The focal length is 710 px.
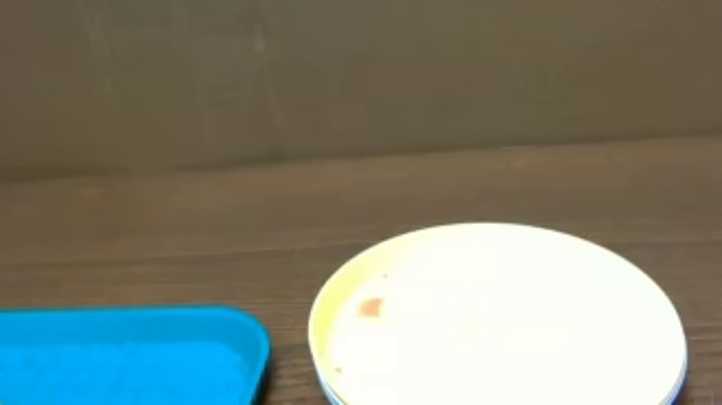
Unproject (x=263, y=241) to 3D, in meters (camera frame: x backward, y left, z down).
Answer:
(-0.528, 0.072, 0.029)

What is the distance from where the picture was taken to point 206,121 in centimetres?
64.0

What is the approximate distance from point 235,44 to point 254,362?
30.5 cm

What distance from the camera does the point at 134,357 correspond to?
16.44 inches

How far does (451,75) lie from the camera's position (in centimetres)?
58.8

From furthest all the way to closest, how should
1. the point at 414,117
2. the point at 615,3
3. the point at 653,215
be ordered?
the point at 414,117, the point at 615,3, the point at 653,215

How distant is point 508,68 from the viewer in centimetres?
57.9

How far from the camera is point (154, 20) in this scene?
59.6cm

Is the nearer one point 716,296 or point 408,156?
point 716,296

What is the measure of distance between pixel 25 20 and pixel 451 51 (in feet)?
1.218

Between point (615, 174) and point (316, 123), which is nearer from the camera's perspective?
point (615, 174)

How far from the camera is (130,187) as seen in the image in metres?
0.650

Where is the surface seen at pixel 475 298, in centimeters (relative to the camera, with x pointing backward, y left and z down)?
(-41.4, -6.6, 5.6)

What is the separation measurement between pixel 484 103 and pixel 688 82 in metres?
0.161

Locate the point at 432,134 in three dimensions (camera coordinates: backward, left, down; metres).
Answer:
(-0.618, -0.062, -0.059)

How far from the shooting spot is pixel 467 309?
1.338 ft

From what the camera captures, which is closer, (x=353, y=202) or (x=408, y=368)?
(x=408, y=368)

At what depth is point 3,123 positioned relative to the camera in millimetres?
672

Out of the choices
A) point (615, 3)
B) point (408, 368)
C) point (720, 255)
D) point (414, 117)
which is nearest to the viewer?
point (408, 368)

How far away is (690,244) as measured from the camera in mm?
450

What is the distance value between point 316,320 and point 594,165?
0.975 feet

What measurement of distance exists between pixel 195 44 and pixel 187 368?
30.8 centimetres

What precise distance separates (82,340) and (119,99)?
0.275 meters
